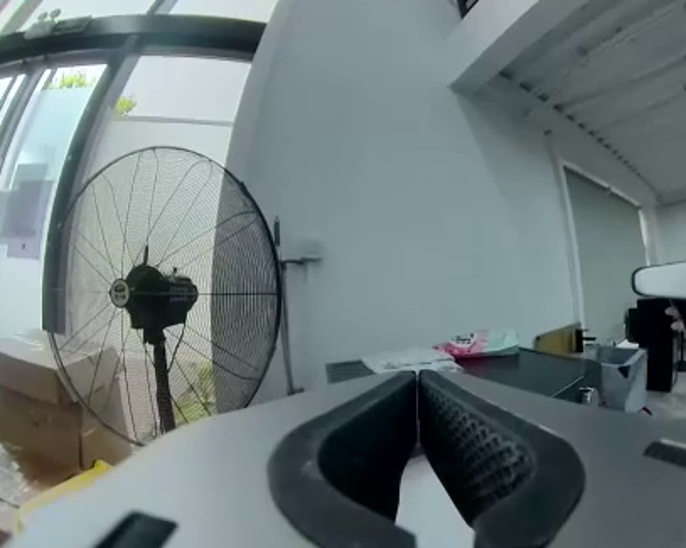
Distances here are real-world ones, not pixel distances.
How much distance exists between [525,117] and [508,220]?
111.6 centimetres

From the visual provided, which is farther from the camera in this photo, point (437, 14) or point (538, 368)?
point (437, 14)

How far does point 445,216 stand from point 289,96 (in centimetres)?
101.1

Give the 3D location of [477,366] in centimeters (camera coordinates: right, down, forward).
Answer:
(34.5, 25.9, 60.2)

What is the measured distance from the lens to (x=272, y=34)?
3.552 feet

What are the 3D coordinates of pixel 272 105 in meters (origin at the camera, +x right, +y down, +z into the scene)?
(-0.369, -0.766, 1.071)

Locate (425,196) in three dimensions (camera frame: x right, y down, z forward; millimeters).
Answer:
(421, -408, 1240)

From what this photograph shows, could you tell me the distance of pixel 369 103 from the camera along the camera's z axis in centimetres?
120.0

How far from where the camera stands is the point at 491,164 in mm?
1401

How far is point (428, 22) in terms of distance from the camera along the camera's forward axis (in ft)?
4.56

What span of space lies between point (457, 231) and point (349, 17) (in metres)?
1.57

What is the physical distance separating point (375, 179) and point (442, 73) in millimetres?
1086

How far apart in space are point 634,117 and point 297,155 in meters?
3.38

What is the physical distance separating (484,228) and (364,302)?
2.833 ft

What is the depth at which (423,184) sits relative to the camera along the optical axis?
1246 mm

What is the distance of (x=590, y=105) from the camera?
54.12 inches

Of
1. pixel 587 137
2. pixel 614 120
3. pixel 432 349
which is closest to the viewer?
pixel 432 349

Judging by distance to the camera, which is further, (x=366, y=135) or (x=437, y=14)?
(x=437, y=14)

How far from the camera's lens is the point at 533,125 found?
1.62 metres

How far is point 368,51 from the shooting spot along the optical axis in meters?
1.23

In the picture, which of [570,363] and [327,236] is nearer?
[570,363]

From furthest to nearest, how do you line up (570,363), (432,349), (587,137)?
(587,137) → (432,349) → (570,363)

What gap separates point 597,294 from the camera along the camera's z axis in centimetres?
185.8
